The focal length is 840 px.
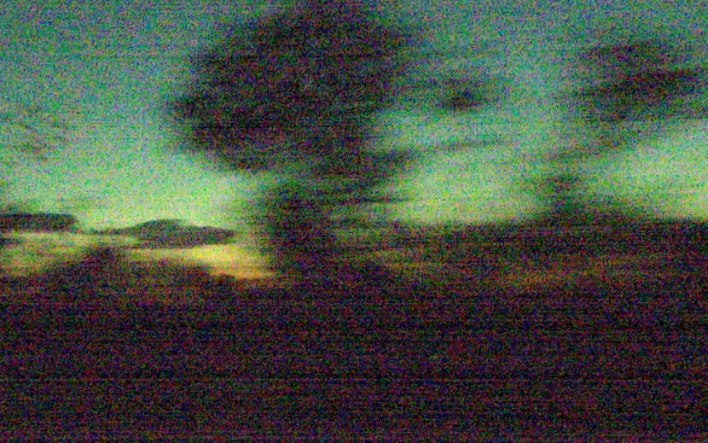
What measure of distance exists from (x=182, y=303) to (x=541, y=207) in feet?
25.8

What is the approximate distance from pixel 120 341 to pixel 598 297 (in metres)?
10.2

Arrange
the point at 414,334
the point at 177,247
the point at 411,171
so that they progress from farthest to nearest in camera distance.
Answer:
the point at 177,247 > the point at 411,171 > the point at 414,334

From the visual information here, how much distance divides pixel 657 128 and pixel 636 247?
1.94m

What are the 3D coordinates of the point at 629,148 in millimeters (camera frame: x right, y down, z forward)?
(4782, -1190, 16770)

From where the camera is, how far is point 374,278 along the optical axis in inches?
684

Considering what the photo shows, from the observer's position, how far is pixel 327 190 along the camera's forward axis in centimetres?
1736

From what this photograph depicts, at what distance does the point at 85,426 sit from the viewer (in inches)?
526

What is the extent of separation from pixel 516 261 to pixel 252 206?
17.1 ft

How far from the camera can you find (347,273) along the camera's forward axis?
1709 centimetres

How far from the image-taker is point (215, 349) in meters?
18.4

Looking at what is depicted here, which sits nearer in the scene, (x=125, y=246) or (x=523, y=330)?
(x=523, y=330)

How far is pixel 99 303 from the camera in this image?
19.3 meters

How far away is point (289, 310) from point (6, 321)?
883 cm

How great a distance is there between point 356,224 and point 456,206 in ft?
6.87

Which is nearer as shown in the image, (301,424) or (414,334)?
(301,424)

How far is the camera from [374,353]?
1712 centimetres

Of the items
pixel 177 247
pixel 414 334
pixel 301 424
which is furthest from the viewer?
pixel 177 247

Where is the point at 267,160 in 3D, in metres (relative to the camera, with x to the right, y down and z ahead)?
(-1.91, -1.29, 18.61)

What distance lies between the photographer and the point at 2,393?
15127mm

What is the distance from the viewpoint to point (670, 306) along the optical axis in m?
15.5

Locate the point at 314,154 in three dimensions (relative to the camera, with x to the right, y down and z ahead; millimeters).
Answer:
(-932, -1421, 19103)
